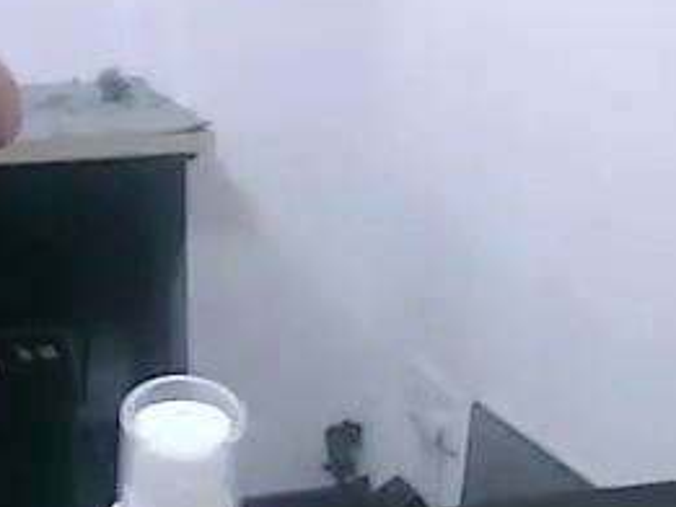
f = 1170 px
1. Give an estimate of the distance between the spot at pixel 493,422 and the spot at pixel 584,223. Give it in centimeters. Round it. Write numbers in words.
twenty-six centimetres
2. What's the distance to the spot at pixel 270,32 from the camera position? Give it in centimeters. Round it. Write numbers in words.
one hundred sixty-seven centimetres
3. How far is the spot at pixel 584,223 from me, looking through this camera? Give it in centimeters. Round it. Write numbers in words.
one hundred fourteen centimetres
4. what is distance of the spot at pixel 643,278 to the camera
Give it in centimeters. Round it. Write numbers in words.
one hundred seven centimetres
